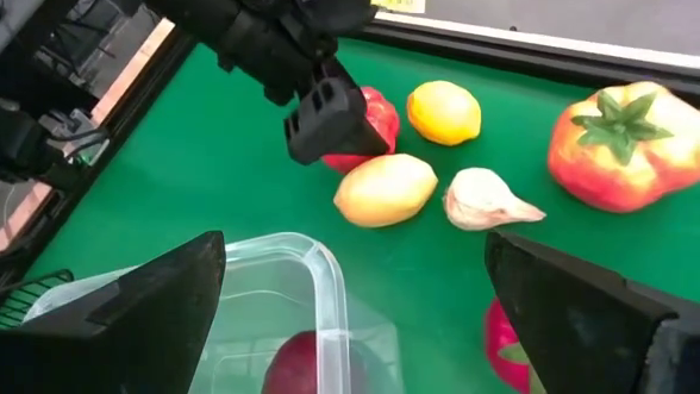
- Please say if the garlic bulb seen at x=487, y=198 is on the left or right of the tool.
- right
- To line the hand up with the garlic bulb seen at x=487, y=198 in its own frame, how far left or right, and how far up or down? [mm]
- 101 millimetres right and 48 millimetres down
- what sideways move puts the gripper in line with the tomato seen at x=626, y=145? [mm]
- 161 millimetres right
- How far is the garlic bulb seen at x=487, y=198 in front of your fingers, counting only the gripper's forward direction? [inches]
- 5.9 inches
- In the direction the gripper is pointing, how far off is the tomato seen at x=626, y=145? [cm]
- 11.6 centimetres
